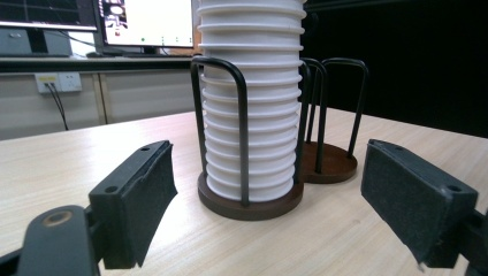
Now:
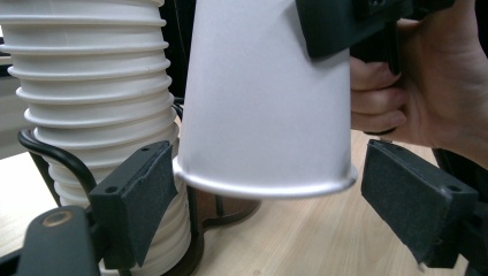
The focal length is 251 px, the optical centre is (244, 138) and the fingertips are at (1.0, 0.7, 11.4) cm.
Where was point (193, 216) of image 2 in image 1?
[297, 167]
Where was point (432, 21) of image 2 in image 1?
out of view
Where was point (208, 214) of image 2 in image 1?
[308, 171]
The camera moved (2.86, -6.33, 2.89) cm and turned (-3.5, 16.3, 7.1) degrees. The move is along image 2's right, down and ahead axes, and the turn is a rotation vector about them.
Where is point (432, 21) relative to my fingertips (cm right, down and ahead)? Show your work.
Match in image 1: out of view, so can't triangulate
Depth by eye ≈ 13.7 cm
Right of the camera ≈ 10.4 cm
Down from the camera ≈ -6.5 cm
Offset = (right, down, depth) − fingertips = (10.4, -6.5, 13.7) − (1.0, 0.7, 11.4) = (9.4, -7.2, 2.3) cm
If I closed now, would that point be between the fingertips? no
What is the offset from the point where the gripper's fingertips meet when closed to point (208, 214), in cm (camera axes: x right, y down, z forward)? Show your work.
Match in image 1: (308, 171)
Lens distortion: small
Corrected for the turn = (308, 171) rotated by (3.5, -16.3, -7.1) degrees = (238, 151)
Disparity in y = 151 − 214 = -63 px
Pixels from centre = 151 − 138 = 13 px
Depth = (focal length × move down − pixels from centre × move ahead) / disparity = (251 × (-6.33) − 13 × 2.89) / (-63) = (-1588.83 − 37.57) / (-63) = -1626.4 / (-63) = 25.8 cm
Right of the camera = (x − centre x) × depth / focal length = (208 − 244) × 25.8 / 251 = -3.7 cm
Down from the camera = (y − centre y) × depth / focal length = (214 − 138) × 25.8 / 251 = 7.8 cm
Offset = (right, down, depth) − fingertips = (-3.7, 7.8, 25.8) − (1.0, 0.7, 11.4) = (-4.7, 7.1, 14.4) cm
If I closed now, would that point be between the fingertips? no
